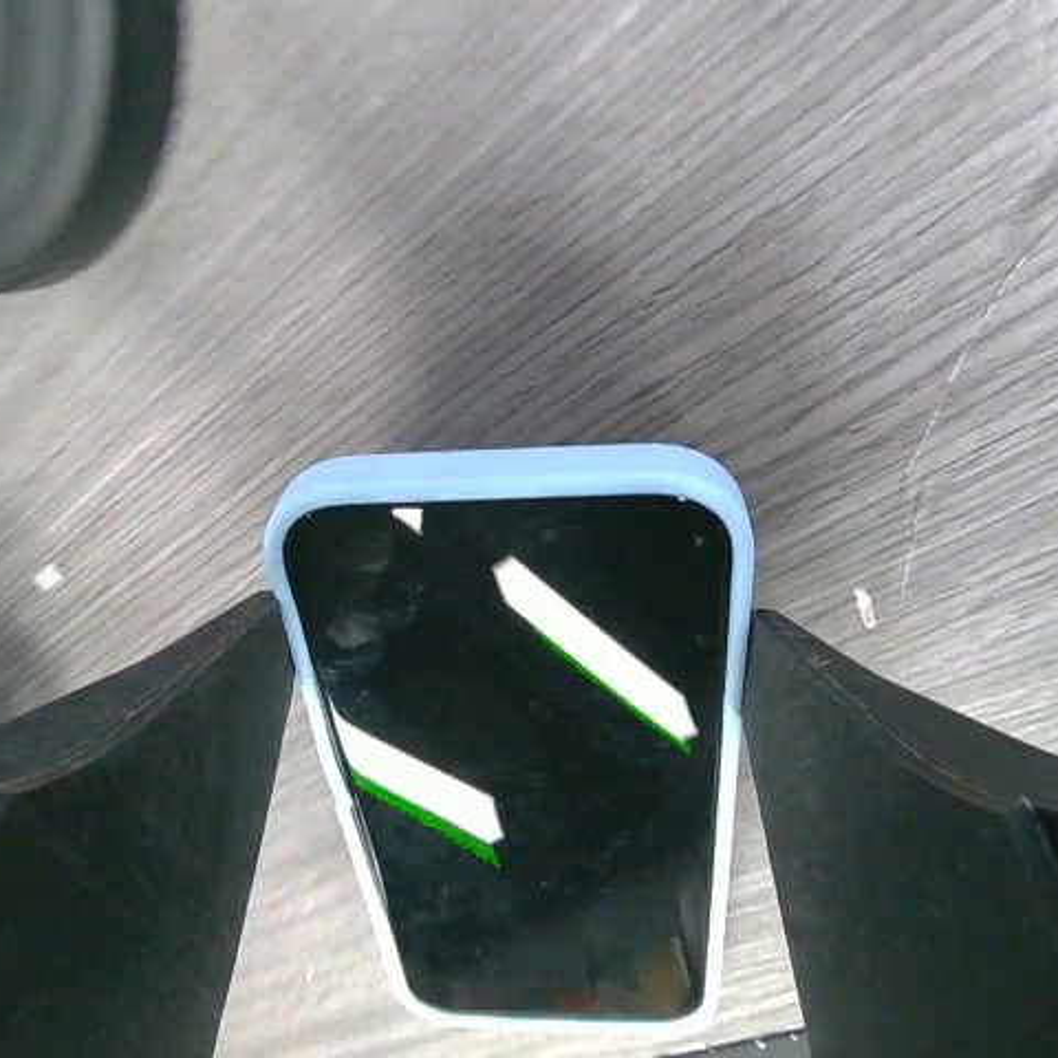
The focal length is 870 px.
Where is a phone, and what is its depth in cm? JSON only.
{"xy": [516, 622], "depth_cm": 13.4}
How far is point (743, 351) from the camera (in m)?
0.144
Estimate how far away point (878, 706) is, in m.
0.098
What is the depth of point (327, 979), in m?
0.248
